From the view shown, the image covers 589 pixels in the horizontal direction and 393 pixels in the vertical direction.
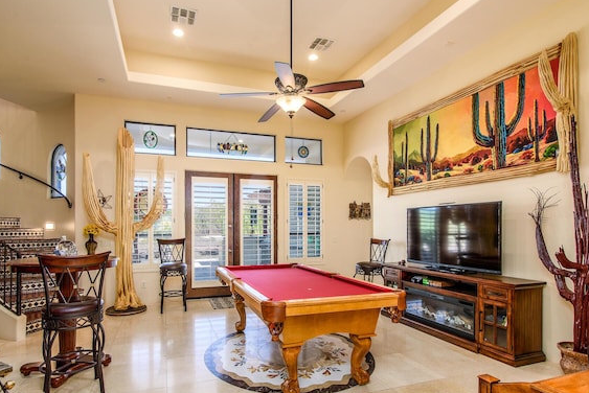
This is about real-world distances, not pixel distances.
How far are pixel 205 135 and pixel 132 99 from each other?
1.46m

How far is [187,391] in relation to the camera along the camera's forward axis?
3079mm

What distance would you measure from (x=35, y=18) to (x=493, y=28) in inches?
208

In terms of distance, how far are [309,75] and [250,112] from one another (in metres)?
1.45

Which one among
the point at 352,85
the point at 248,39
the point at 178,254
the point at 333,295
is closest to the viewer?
the point at 333,295

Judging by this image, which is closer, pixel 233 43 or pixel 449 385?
pixel 449 385

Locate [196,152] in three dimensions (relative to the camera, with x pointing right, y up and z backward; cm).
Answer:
(-197, 89, -713)

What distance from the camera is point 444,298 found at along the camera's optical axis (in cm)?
453

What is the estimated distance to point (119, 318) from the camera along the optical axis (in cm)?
552

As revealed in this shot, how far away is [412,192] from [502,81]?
7.00 ft

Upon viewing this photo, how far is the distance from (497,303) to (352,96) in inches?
163

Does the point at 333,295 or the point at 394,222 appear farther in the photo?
the point at 394,222

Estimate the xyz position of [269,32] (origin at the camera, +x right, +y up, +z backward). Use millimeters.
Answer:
(-383, 2502, -5444)

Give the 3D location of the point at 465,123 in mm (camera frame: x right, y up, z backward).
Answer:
(2346, 998, -4860)

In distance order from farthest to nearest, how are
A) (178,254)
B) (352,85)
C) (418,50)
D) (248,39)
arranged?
(178,254) → (248,39) → (418,50) → (352,85)

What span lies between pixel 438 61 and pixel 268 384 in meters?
4.69

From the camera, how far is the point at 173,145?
6.98 m

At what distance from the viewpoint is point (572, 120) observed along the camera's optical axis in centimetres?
348

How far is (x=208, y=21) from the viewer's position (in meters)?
5.13

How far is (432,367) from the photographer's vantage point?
11.7 ft

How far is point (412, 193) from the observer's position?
5.88 m

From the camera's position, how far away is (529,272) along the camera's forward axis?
3.97m
